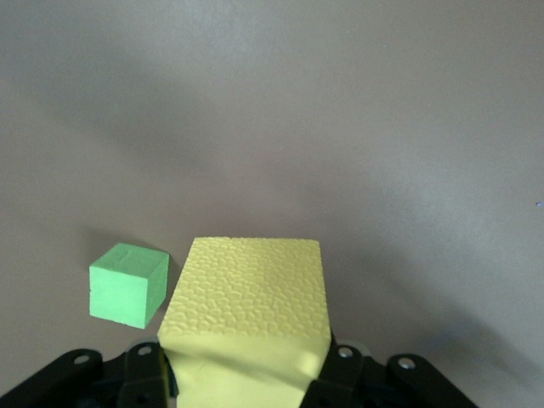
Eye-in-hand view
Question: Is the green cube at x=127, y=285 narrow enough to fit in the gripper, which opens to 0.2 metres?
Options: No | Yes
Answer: Yes

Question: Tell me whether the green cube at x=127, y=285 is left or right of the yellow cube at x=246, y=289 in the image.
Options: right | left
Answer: left

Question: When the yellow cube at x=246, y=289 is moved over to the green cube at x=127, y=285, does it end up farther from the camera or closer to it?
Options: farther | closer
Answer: farther

